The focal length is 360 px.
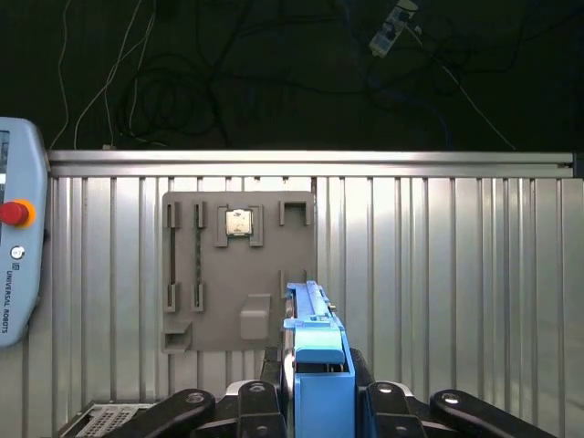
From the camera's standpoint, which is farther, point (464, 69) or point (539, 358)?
point (464, 69)

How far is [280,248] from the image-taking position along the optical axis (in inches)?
19.49

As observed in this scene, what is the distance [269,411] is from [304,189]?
1.389 feet

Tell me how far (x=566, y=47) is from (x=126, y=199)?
5.570 ft

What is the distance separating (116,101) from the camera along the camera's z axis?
132.7 centimetres

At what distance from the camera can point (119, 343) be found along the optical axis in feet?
1.62

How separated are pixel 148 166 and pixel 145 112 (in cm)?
95.7

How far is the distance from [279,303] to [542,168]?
0.43m

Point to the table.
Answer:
(456, 275)

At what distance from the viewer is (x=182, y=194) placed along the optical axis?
48.9cm

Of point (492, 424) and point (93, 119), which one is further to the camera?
point (93, 119)

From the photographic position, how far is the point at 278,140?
1.34m

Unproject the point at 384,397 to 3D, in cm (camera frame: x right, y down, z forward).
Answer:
(2.7, 5.1, 10.5)

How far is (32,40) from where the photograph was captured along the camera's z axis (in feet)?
4.34

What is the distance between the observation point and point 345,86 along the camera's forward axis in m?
1.35

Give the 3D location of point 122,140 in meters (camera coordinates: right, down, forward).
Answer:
(-0.626, -0.306, 1.326)

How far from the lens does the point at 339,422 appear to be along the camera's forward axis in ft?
0.39

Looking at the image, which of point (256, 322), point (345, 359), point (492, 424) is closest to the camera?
point (492, 424)
